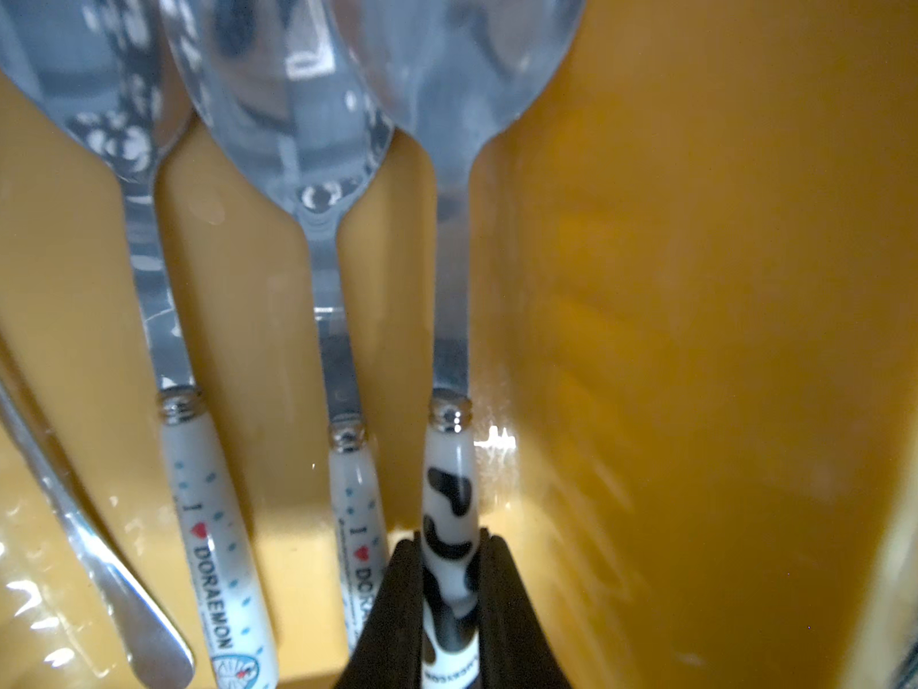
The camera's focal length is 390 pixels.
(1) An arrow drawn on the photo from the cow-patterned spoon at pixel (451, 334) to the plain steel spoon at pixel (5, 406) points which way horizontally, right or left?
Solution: left
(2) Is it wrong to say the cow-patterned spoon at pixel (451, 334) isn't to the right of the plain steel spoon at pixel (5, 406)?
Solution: yes
